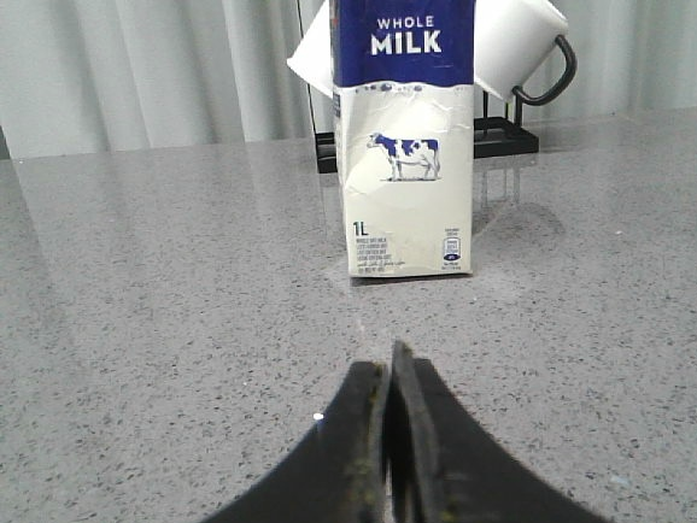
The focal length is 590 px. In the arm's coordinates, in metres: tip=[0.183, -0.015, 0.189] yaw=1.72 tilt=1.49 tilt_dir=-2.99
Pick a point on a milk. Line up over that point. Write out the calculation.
Milk: pixel (403, 97)
Going straight down, the gripper lands: below the image
Gap right in the image ≈ 0.013 m
Gap up in the image ≈ 0.225 m
Image right, in the arm's axes = (cos(yaw), sin(yaw)) = (cos(1.72), sin(1.72)) = (-0.149, 0.989)
Image up, in the arm's axes = (-sin(yaw), cos(yaw)) = (-0.989, -0.149)
Move = gap right × image right + gap up × image up = 0.013 × (-0.149, 0.989) + 0.225 × (-0.989, -0.149) = (-0.224, -0.021) m
Goal = tip + move = (0.183, -0.015) + (-0.224, -0.021) = (-0.041, -0.036) m
Length of the move = √((-0.224)² + (-0.021)²) = 0.225 m
Lined up before moving (within 0.02 m)? 0.225 ≥ 0.02, so no
